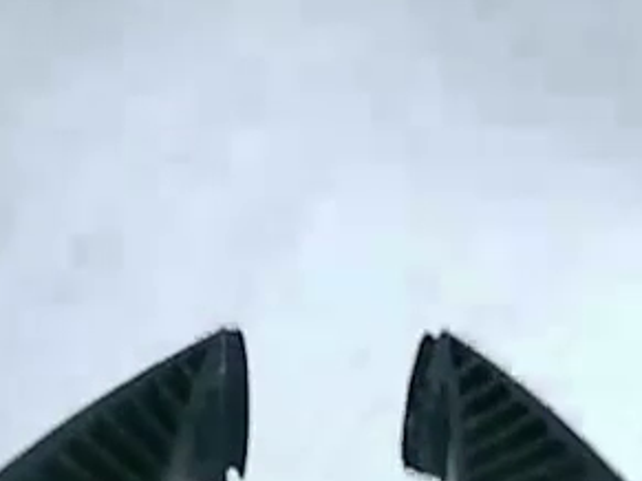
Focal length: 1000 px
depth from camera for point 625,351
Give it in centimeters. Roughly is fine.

Depth: 26cm.

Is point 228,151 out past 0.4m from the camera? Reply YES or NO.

NO

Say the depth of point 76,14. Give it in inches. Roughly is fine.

Somewhere near 9in.

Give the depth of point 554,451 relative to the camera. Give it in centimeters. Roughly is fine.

Estimated at 11cm.

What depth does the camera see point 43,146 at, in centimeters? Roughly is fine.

Around 24cm.

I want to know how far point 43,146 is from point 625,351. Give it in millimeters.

Roughly 155mm.

